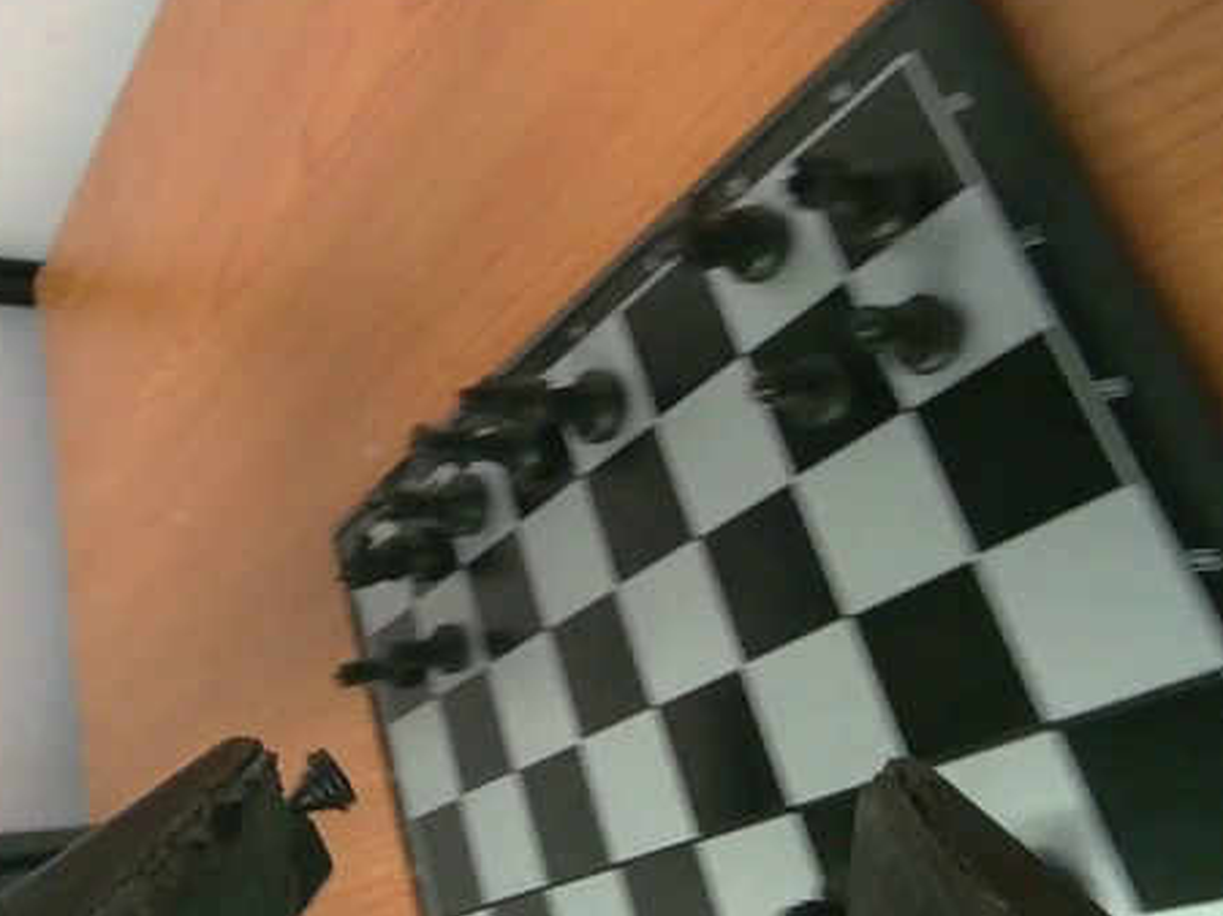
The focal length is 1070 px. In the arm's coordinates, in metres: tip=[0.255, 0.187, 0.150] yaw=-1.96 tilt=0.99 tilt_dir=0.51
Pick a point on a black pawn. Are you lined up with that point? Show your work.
Black pawn: at (922, 330)
Where the gripper would land if lowered vertically: (1168, 660)
Gap right in the image ≈ -0.038 m
Gap up in the image ≈ 0.058 m
Image right, in the arm's axes = (cos(yaw), sin(yaw)) = (cos(-1.96), sin(-1.96)) = (-0.379, -0.925)
Image up, in the arm's axes = (-sin(yaw), cos(yaw)) = (0.925, -0.379)
Move = gap right × image right + gap up × image up = -0.038 × (-0.379, -0.925) + 0.058 × (0.925, -0.379) = (0.068, 0.013) m
Target = tip + move = (0.255, 0.187) + (0.068, 0.013) = (0.323, 0.200) m
Distance to move = √(0.068² + 0.013²) = 0.069 m
Lined up (within 0.02 m)? 0.069 ≥ 0.02, so no
